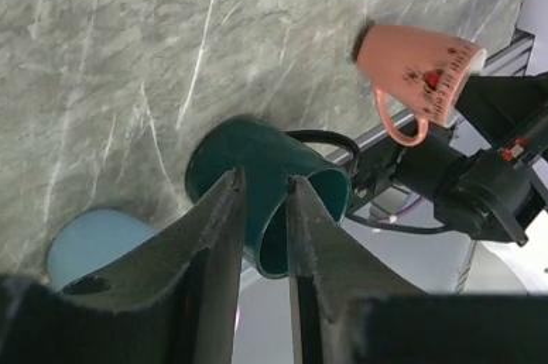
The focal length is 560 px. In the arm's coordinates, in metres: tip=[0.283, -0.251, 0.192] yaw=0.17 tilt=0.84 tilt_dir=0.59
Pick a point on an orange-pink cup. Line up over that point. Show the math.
Orange-pink cup: pixel (417, 67)
Spot straight below the gripper: (4, 7)
Error right in the picture ≈ 0.265 m
Error up in the picture ≈ -0.103 m
Picture right, in the arm's axes = (cos(yaw), sin(yaw)) = (cos(0.17), sin(0.17)) = (0.986, 0.169)
Picture up, in the arm's axes = (-sin(yaw), cos(yaw)) = (-0.169, 0.986)
Move = error right * picture right + error up * picture up = 0.265 * (0.986, 0.169) + (-0.103) * (-0.169, 0.986) = (0.279, -0.057) m
New position = tip + move = (0.283, -0.251) + (0.279, -0.057) = (0.562, -0.308) m
Length of the move = sqrt(0.279^2 + (-0.057)^2) = 0.285 m
Lined up to begin with (within 0.02 m)? 0.285 >= 0.02, so no
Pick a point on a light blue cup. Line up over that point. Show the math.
Light blue cup: pixel (99, 243)
Spot straight below the gripper: (4, 7)
Error right in the picture ≈ 0.007 m
Error up in the picture ≈ -0.139 m
Picture right, in the arm's axes = (cos(yaw), sin(yaw)) = (cos(0.17), sin(0.17)) = (0.986, 0.169)
Picture up, in the arm's axes = (-sin(yaw), cos(yaw)) = (-0.169, 0.986)
Move = error right * picture right + error up * picture up = 0.007 * (0.986, 0.169) + (-0.139) * (-0.169, 0.986) = (0.030, -0.136) m
New position = tip + move = (0.283, -0.251) + (0.030, -0.136) = (0.313, -0.387) m
Length of the move = sqrt(0.030^2 + (-0.136)^2) = 0.139 m
Lined up to begin with (within 0.02 m)? 0.139 >= 0.02, so no
